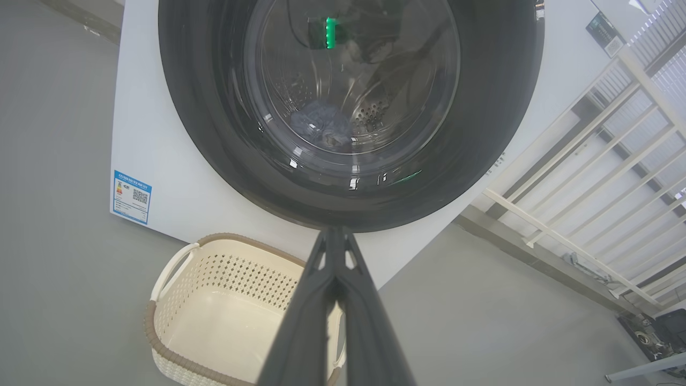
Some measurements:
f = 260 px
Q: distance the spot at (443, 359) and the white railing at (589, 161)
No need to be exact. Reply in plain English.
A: 153 centimeters
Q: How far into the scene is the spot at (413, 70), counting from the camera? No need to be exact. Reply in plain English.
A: 37 centimeters or so.
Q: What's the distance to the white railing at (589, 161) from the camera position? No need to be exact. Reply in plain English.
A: 146 centimeters, roughly.
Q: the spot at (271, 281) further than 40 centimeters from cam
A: yes
